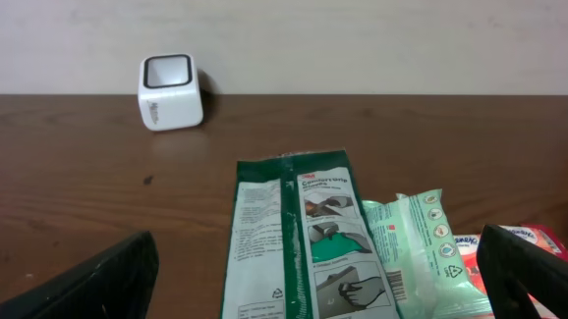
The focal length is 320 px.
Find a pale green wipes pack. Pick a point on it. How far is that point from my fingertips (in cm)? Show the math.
Where the fingertips would meet: at (310, 258), depth: about 9.5 cm
Pale green wipes pack: at (435, 292), depth: about 22.6 cm
Forward = object depth - fingertip depth = 22.6 - 9.5 = 13.1 cm
Right of the fingertips: about 8.9 cm
Down from the fingertips: about 7.4 cm
Straight-line distance = sqrt(forward^2 + right^2 + down^2) = sqrt(13.1^2 + 8.9^2 + 7.4^2) = 17.5 cm
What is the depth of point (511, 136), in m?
0.483
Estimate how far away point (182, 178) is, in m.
0.393
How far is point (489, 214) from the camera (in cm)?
34.3
